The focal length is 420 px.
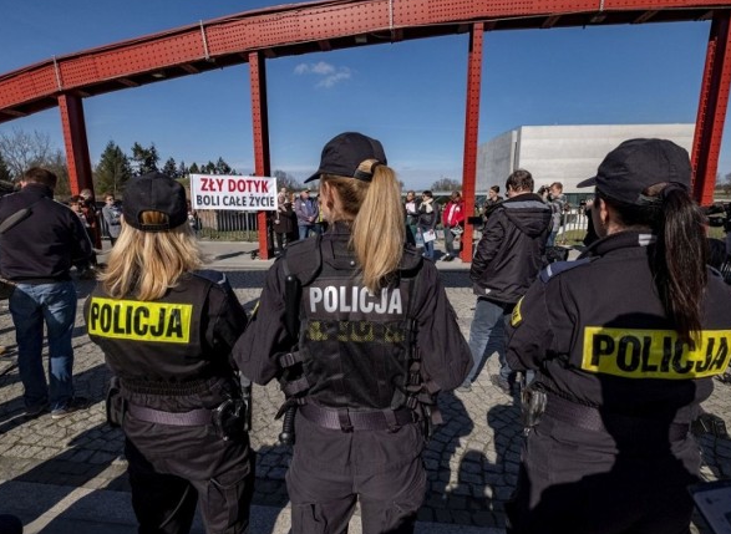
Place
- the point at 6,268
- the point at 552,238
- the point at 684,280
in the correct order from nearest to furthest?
the point at 684,280 < the point at 6,268 < the point at 552,238

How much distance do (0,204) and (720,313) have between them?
4.77m

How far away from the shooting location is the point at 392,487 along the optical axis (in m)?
1.57

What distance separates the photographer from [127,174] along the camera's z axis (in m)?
50.3

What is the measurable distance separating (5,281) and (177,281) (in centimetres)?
288

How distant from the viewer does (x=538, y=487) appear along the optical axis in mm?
1545

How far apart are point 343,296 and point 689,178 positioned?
129 cm

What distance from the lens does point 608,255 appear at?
145 centimetres

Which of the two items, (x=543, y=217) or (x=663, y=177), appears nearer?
(x=663, y=177)

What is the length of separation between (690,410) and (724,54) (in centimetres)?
1178

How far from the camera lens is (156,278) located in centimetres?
176

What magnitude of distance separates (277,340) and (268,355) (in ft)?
0.21

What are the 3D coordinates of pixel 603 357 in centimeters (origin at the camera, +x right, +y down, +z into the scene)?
(81, 31, 140)

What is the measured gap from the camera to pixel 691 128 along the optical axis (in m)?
45.5

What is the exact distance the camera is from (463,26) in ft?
33.8

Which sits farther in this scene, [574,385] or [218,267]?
[218,267]

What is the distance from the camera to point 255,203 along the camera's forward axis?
38.1 feet

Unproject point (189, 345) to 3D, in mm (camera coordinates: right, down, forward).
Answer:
(-734, 329, 1746)

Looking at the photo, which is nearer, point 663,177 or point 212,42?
point 663,177

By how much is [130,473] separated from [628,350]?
82.7 inches

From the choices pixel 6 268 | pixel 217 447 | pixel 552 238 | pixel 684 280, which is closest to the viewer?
pixel 684 280

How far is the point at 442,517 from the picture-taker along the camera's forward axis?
253 centimetres

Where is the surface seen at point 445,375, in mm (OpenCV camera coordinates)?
(315, 428, 1635)
